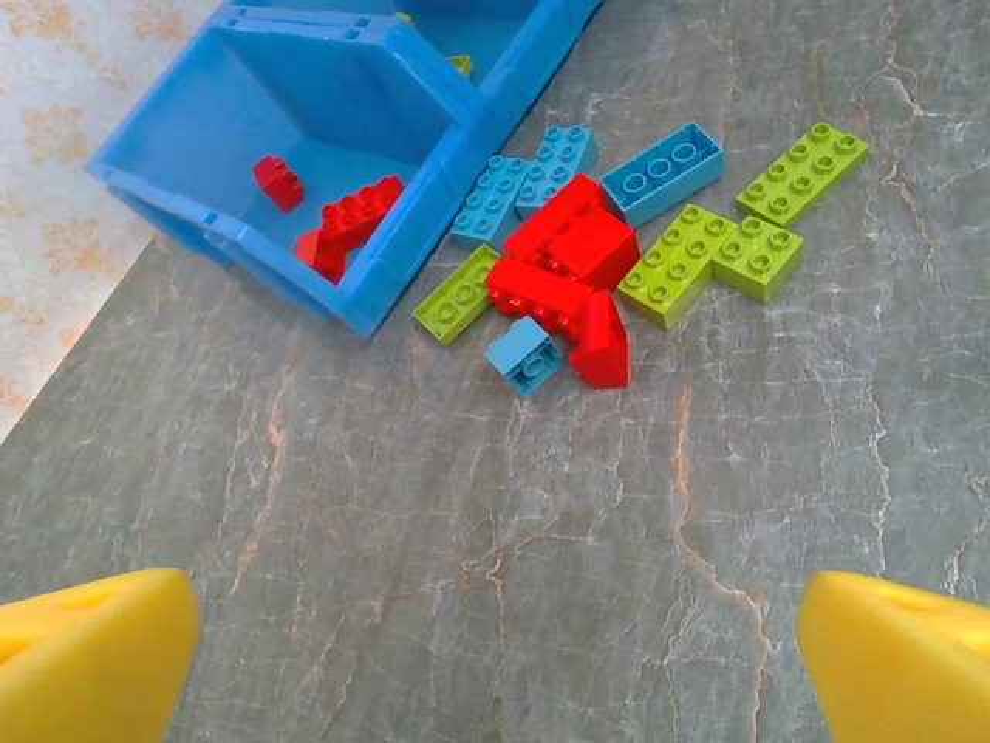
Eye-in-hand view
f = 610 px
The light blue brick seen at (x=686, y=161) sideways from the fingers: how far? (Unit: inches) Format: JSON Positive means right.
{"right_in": 4.2}

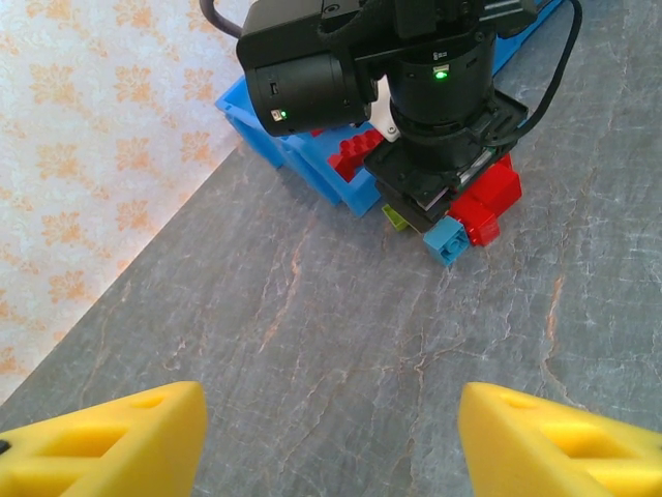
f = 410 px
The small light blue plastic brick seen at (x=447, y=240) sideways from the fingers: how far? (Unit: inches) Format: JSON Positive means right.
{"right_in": 3.9}

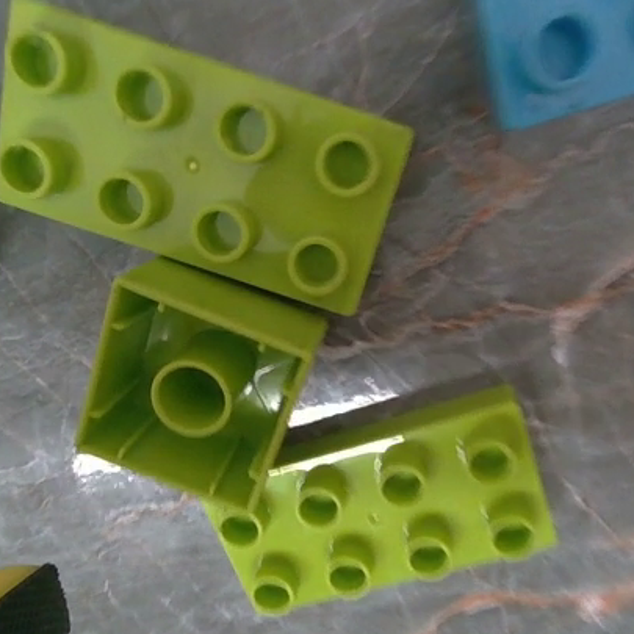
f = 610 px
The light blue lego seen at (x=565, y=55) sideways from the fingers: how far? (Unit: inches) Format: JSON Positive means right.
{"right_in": 1.0}

